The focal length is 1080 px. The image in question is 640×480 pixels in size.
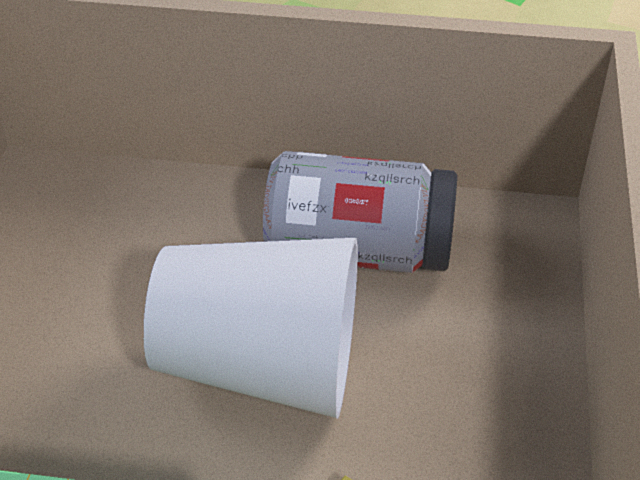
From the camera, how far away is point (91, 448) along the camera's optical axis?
54.7 cm

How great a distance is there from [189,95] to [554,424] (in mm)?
295

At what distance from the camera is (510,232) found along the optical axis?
65.9 centimetres

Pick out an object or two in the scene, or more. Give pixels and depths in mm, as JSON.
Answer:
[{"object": "jar", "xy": [364, 208], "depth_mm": 593}]

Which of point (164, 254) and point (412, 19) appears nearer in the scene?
point (164, 254)

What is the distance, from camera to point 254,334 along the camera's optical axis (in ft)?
1.669

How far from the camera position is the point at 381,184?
596 millimetres

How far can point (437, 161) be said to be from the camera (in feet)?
2.219

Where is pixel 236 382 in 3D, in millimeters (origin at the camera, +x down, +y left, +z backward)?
(70, 41, -525)

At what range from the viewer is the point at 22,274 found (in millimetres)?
633

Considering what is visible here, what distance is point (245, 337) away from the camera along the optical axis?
20.08 inches

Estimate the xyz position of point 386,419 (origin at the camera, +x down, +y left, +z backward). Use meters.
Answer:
(0.093, -0.035, -0.560)

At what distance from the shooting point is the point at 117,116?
2.253ft

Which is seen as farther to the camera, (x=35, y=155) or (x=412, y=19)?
(x=35, y=155)

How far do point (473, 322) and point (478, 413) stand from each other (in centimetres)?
6.3

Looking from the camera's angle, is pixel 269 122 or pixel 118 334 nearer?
pixel 118 334

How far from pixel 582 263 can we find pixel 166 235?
250mm

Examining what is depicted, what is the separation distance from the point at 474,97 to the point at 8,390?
0.312m
